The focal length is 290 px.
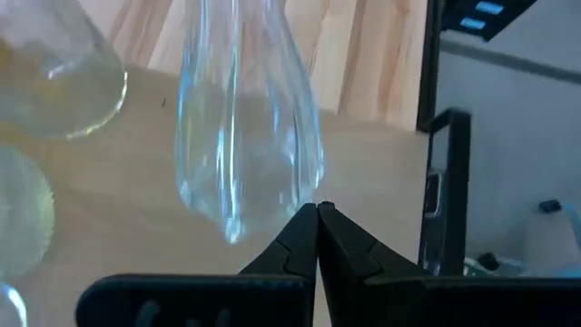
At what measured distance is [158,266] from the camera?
0.489 ft

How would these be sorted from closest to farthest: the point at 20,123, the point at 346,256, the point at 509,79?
the point at 346,256, the point at 20,123, the point at 509,79

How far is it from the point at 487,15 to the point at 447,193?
591 millimetres

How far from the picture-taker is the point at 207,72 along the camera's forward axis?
0.17m

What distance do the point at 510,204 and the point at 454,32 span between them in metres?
1.00

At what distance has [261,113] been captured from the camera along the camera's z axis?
0.528 feet

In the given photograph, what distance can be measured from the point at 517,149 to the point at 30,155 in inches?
65.77

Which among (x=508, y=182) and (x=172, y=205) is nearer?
(x=172, y=205)

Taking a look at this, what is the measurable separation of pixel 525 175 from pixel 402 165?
1.50 metres

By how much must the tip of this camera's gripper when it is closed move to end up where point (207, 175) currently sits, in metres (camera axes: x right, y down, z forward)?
(-0.055, -0.014, 0.045)

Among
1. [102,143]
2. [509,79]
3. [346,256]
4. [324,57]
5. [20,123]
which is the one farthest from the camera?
[509,79]

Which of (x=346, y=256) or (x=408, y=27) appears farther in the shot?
(x=408, y=27)

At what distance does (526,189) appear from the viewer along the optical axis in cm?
129.2

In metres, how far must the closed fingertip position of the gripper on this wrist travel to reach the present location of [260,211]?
0.05

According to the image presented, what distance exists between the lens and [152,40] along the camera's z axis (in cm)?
33.4

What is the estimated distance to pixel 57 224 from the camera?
148 millimetres

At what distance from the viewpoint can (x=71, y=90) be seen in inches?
5.23

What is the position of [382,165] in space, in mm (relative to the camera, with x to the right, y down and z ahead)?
(53, 0, 174)

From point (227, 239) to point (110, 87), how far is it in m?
0.10

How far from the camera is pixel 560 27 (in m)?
1.55

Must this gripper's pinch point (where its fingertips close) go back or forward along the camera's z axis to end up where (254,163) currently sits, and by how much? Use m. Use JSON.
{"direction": "forward", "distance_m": 0.045}

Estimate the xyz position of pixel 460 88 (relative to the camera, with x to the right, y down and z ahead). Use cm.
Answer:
(79.6, -36.7, 138.1)

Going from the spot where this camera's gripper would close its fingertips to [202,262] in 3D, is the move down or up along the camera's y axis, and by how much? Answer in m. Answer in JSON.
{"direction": "down", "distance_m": 0.030}

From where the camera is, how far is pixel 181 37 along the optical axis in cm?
33.9

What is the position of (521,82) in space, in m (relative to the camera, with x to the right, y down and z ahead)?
(1.128, -0.413, 1.431)

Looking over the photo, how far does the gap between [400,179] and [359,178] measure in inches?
1.00

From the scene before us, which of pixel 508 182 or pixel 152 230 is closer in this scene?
pixel 152 230
